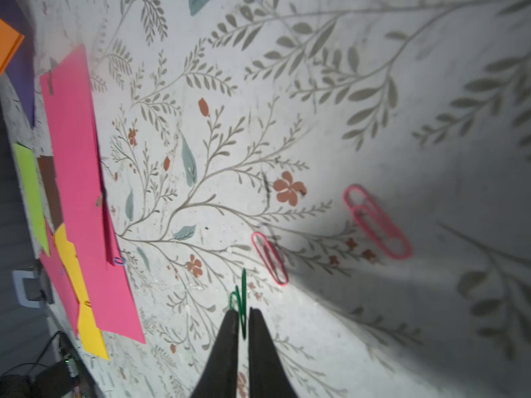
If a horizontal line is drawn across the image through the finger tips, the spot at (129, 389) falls below it.
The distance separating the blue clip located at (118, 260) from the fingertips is 19.2cm.
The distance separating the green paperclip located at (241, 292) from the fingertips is 2.6cm.
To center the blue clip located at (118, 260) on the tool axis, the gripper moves 13.4cm to the left and 7.3cm down.
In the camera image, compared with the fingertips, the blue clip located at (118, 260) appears higher.
